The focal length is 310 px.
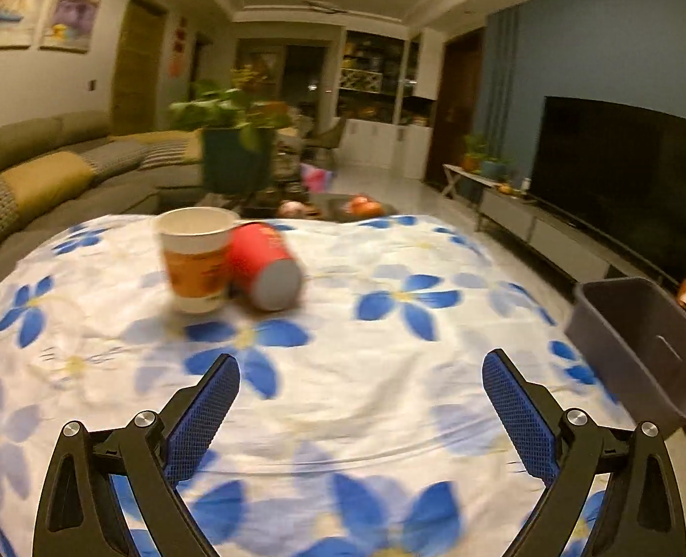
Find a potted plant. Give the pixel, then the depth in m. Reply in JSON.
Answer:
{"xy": [236, 150], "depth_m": 0.574}

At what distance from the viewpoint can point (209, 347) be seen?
0.706 ft

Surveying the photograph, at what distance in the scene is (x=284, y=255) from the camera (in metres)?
0.247

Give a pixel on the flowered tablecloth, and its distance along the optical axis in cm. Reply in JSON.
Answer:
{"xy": [365, 379], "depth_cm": 20.4}

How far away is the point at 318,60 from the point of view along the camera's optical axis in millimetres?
3947

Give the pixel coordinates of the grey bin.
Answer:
(649, 349)

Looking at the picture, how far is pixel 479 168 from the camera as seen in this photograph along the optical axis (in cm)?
239.6

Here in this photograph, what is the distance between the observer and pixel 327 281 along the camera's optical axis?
1.032ft

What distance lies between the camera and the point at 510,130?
7.518 feet

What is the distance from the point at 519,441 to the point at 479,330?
0.582 feet

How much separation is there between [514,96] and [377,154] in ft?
8.973

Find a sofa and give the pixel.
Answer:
[42, 175]

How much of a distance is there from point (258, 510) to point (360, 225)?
1.375 ft

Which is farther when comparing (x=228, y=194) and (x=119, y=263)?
(x=228, y=194)

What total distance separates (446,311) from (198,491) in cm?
23.9

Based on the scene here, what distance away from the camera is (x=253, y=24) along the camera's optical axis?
3422 millimetres

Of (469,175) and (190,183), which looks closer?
(190,183)

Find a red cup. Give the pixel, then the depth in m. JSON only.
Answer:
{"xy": [266, 272], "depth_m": 0.237}

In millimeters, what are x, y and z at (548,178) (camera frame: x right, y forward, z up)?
(1463, 1727, 717)

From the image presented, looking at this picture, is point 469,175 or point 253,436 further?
point 469,175

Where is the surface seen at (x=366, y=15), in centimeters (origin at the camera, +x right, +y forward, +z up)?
(27.4, 333.5, 404.1)

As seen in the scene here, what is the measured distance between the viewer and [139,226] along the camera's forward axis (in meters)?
0.379
